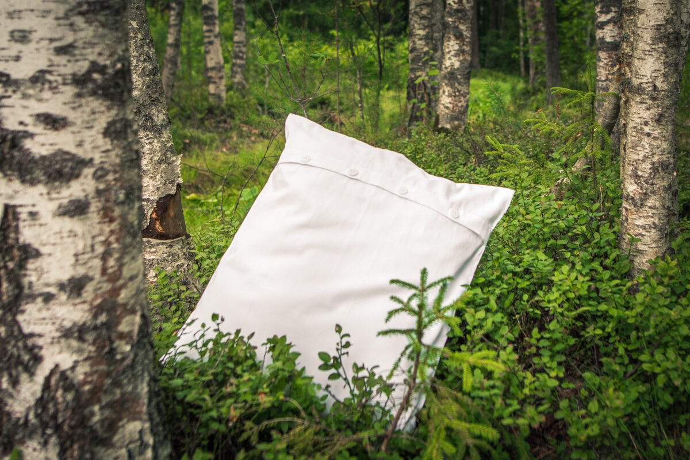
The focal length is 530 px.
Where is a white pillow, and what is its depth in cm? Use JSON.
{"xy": [345, 249], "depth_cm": 100.8}
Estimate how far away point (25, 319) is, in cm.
73.6
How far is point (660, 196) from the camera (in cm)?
124.0
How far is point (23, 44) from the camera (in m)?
0.713
